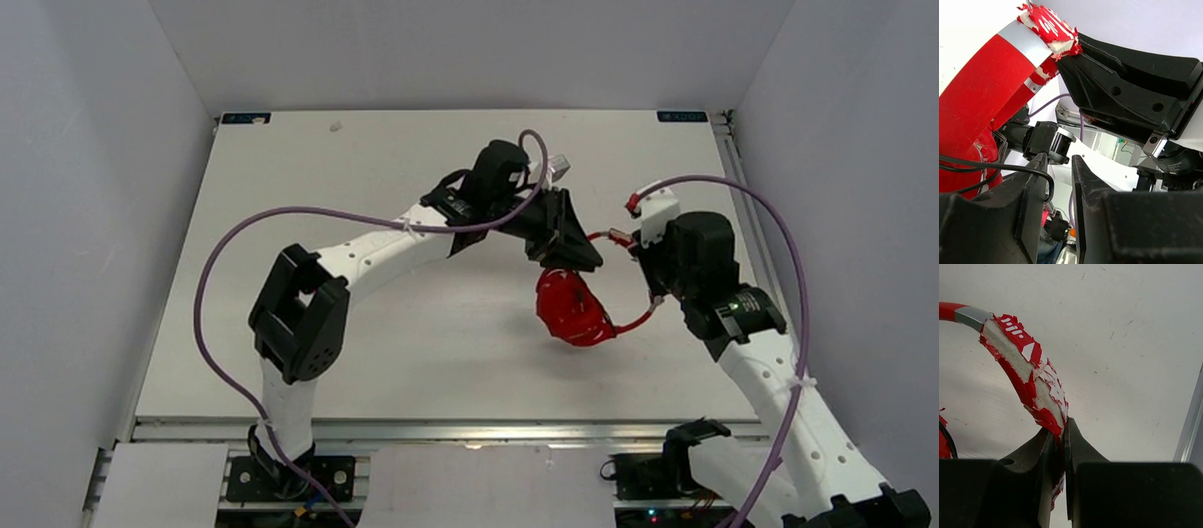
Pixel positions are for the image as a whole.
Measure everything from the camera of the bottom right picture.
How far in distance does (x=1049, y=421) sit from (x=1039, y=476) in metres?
0.04

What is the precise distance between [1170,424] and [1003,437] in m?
0.28

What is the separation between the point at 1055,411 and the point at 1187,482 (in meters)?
0.08

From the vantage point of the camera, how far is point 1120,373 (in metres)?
0.35

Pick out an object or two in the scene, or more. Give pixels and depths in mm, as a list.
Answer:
- headband [1024,359]: 105 mm

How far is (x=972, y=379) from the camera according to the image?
29.1cm

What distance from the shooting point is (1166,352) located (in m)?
0.38

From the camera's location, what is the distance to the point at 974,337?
0.968ft

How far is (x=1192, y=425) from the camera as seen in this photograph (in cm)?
40.9

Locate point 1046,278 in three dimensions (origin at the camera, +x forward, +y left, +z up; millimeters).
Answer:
(328, 37, 179)

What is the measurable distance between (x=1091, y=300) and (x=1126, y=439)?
234mm

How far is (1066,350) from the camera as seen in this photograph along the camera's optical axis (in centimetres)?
33.1

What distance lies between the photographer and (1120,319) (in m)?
0.36

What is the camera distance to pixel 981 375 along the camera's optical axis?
295 mm

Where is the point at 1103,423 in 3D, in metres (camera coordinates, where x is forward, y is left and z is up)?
(0.342, -0.051, -0.044)

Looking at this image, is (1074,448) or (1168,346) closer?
(1074,448)

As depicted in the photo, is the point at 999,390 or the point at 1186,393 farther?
the point at 1186,393

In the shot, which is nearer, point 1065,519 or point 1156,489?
point 1156,489
